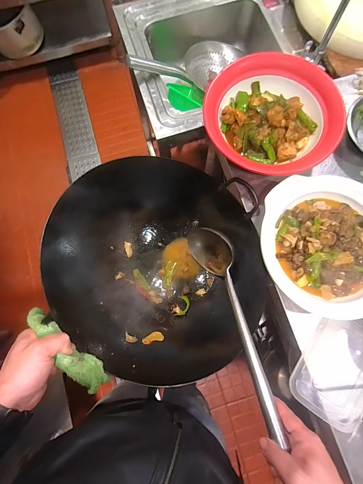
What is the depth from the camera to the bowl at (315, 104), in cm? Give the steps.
Edge pixels: (202, 114), (346, 114)
True span across the view ≈ 33.2 cm
Apparent span = 346 − 202 = 144 px
Focal length ≈ 250 px
Depth = focal length × true span / apparent span = 250 × 33.2 / 144 = 57.6 cm
